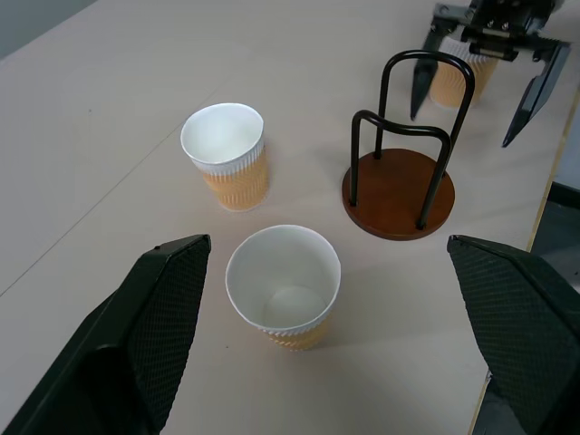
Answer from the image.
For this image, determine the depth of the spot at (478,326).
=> roughly 8.8 centimeters
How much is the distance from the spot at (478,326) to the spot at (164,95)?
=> roughly 49.2 centimeters
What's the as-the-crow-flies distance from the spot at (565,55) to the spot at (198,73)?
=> roughly 41.9 centimeters
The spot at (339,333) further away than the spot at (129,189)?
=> no
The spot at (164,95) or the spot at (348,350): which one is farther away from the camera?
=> the spot at (164,95)
